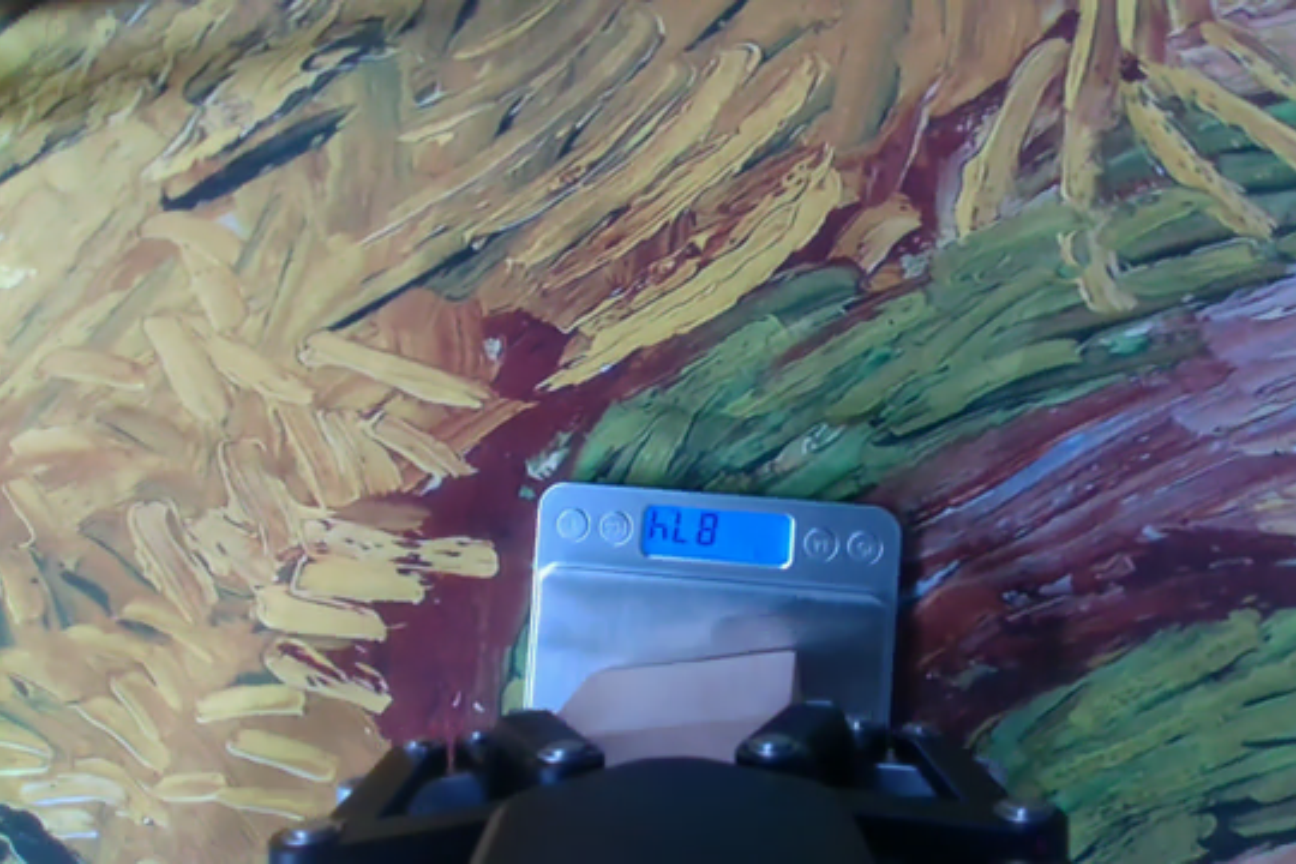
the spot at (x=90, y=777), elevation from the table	0.0 inches
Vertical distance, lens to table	12.2 inches
